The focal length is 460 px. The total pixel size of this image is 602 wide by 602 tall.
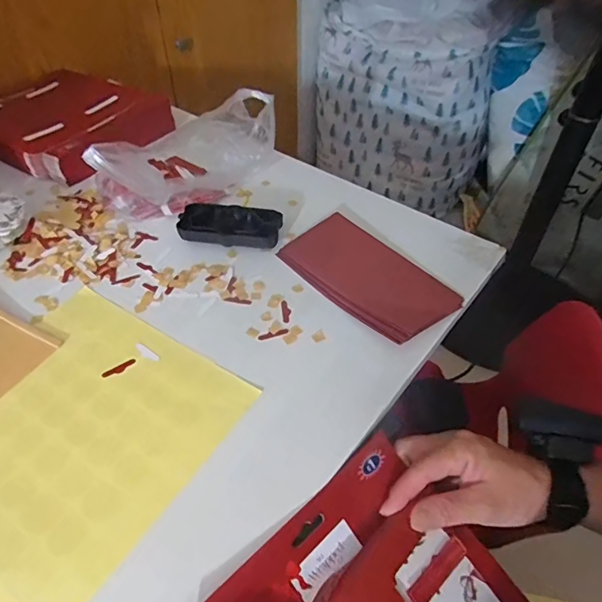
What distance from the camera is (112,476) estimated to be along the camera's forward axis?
0.34 meters

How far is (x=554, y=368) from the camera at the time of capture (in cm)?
60.3

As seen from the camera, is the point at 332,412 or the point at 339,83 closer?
the point at 332,412

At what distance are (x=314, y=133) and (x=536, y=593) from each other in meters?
1.27

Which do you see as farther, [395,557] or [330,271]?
[330,271]

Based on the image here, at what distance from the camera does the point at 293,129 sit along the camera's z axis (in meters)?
1.42

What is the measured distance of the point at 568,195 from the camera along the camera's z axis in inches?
41.50

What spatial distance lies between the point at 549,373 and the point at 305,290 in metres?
0.37

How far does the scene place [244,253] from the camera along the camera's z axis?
50.8cm

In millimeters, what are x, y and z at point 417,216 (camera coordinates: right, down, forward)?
(142, -102, 563)

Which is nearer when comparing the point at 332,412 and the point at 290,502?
the point at 290,502

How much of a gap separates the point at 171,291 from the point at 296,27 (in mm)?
1087

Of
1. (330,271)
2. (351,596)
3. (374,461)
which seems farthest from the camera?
(330,271)

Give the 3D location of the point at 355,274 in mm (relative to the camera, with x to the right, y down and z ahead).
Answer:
(57, -28, 481)

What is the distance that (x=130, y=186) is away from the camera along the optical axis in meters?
0.49

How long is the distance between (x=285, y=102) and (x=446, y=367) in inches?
34.65

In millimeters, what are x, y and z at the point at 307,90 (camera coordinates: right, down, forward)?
(20, -630, 1387)

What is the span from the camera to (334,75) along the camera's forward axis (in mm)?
1333

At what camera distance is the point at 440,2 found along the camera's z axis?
3.812 ft

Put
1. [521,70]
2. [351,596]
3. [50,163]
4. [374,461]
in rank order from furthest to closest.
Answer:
[521,70] > [50,163] > [374,461] > [351,596]

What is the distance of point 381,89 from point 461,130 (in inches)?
9.67

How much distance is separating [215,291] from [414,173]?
107.2 cm

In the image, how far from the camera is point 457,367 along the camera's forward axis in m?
1.11
